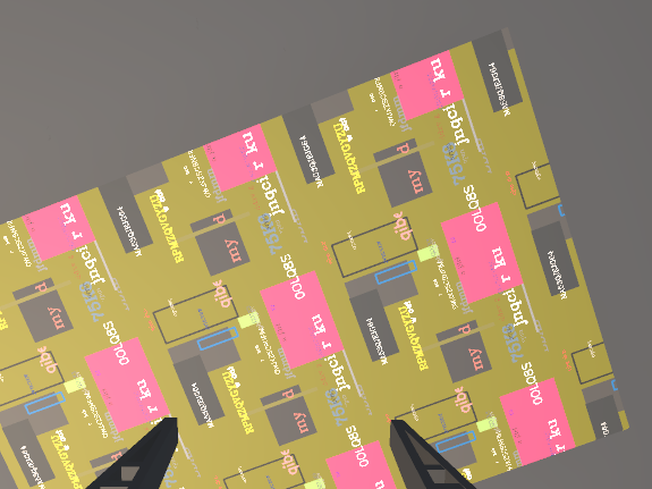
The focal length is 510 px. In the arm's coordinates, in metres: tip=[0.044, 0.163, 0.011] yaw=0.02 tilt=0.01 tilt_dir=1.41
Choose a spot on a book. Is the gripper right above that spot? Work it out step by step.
Book: pixel (294, 311)
Going straight down, the gripper lands at: (284, 350)
Offset right in the image ≈ 0.003 m
Offset up in the image ≈ 0.016 m
Image right, in the arm's axes = (cos(yaw), sin(yaw)) = (cos(0.02), sin(0.02)) = (1.000, 0.020)
Image up, in the arm's axes = (-sin(yaw), cos(yaw)) = (-0.020, 1.000)
Move = offset right × image right + offset up × image up = 0.003 × (1.000, 0.020) + 0.016 × (-0.020, 1.000) = (0.003, 0.016) m
New position = tip + move = (0.044, 0.163) + (0.003, 0.016) = (0.047, 0.179) m
Length of the move = √(0.003² + 0.016²) = 0.016 m
Lined up (within 0.02 m)? 0.016 < 0.02, so yes
